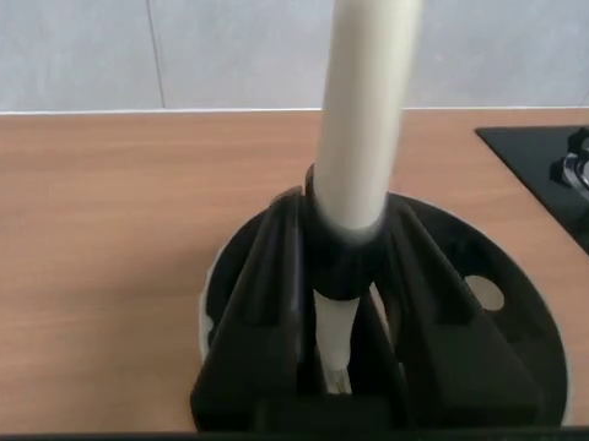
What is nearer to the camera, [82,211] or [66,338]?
[66,338]

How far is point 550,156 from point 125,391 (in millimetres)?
640

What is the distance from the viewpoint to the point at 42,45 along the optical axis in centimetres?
53.2

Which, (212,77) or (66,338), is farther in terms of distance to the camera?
(212,77)

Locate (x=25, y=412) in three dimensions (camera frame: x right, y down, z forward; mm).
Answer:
(-187, 133, 275)

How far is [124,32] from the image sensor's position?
0.54 meters

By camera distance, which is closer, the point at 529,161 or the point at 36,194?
the point at 36,194

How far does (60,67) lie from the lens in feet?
1.83

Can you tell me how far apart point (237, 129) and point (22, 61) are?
297mm

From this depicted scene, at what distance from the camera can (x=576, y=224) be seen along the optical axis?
0.48 metres

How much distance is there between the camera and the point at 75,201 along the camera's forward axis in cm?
42.7

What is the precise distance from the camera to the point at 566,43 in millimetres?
621

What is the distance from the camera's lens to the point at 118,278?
0.36m

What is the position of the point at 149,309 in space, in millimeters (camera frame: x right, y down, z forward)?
(-126, 77, 344)

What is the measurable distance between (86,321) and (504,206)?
0.50m

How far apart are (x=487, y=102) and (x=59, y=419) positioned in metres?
0.77

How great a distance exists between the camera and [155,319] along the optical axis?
0.34m

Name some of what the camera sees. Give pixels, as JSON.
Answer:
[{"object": "slotted black lid", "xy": [495, 331]}, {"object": "white-handled utensil", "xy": [366, 110]}]
